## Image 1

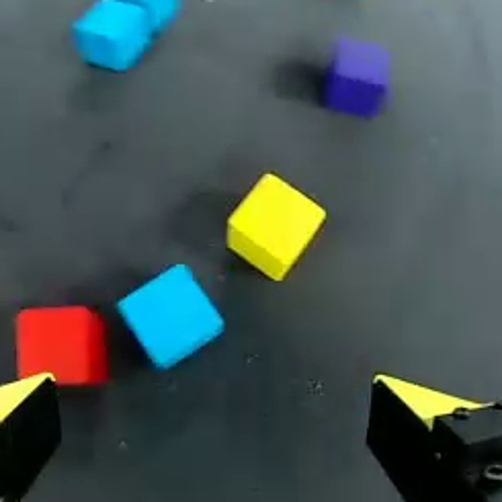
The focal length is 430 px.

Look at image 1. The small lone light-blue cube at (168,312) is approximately 3 centimetres in width.
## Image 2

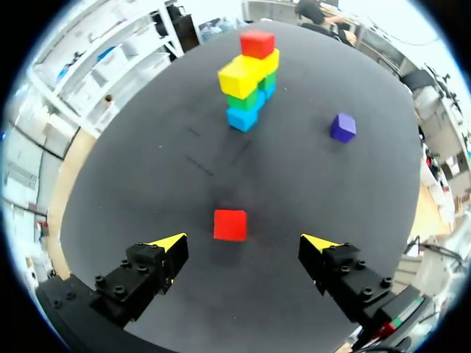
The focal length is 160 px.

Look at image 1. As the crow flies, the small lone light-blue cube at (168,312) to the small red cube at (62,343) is 4 centimetres.
